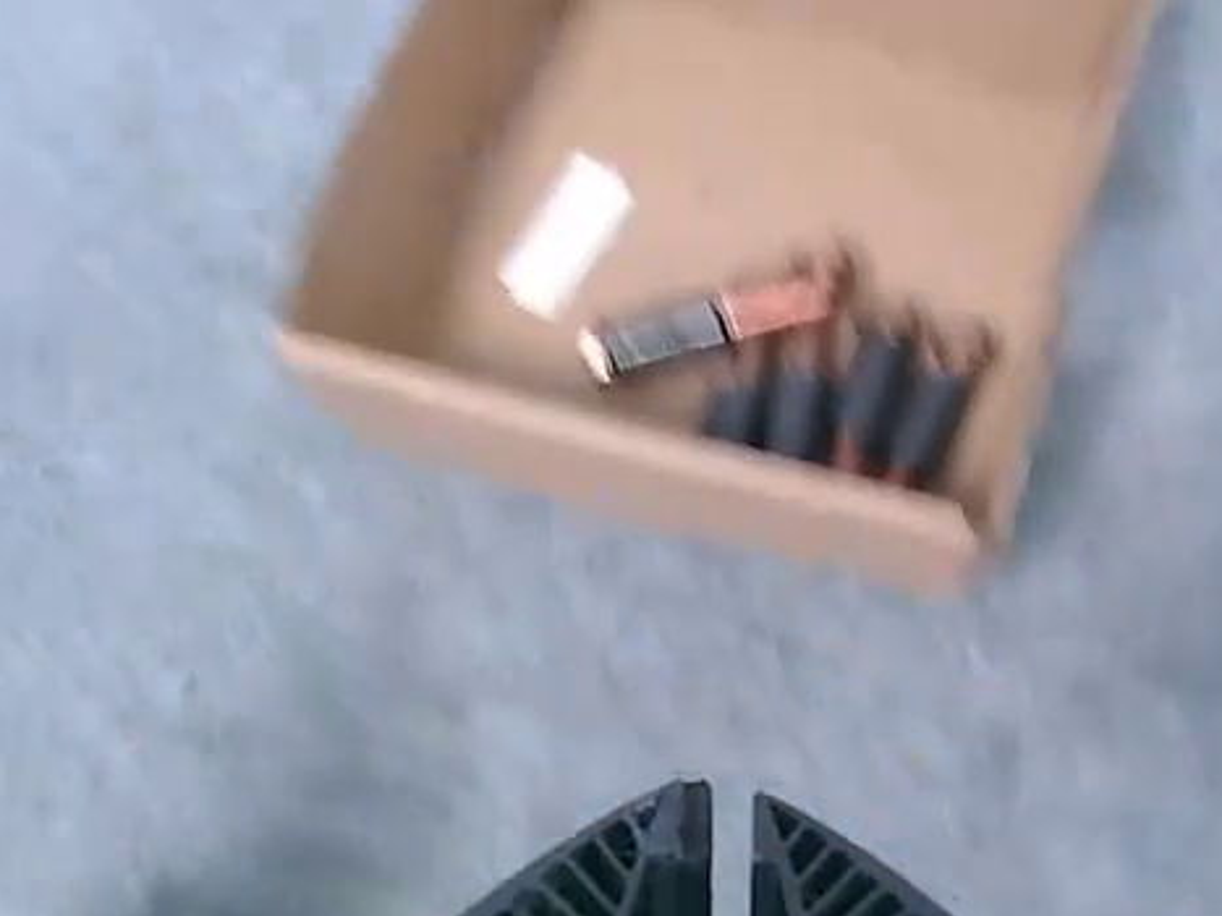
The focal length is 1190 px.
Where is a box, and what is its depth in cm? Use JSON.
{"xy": [932, 132], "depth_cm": 37.5}
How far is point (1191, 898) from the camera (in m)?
0.319
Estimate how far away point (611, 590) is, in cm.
34.6
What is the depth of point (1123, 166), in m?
0.373
